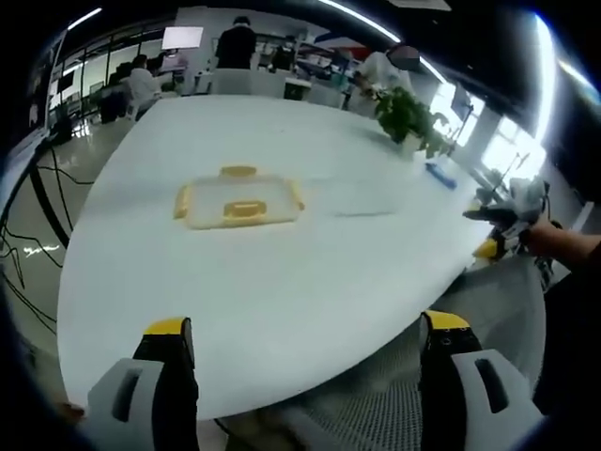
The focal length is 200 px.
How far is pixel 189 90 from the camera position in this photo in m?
2.348

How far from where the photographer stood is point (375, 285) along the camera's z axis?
25.9 cm

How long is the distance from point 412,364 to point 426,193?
1.795ft

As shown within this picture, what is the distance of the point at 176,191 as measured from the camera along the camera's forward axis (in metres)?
0.280

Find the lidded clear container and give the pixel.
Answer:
(239, 202)

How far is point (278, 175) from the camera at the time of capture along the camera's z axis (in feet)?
1.265

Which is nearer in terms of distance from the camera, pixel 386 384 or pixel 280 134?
pixel 386 384

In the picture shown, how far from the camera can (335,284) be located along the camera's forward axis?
24.5cm

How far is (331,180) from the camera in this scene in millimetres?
426

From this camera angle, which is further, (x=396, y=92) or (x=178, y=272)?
(x=396, y=92)

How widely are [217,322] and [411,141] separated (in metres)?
0.885

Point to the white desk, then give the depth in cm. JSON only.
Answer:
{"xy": [281, 282], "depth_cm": 22.8}

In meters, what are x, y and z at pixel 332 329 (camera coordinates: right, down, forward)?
(0.029, 0.117, 0.201)

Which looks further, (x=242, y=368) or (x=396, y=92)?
(x=396, y=92)

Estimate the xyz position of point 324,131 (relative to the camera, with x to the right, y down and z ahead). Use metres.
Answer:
(0.067, -0.357, 0.696)

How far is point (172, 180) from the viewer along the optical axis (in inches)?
11.59

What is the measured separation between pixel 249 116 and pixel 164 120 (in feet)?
1.032

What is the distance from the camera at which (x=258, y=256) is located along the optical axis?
9.63 inches

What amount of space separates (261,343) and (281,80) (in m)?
1.216
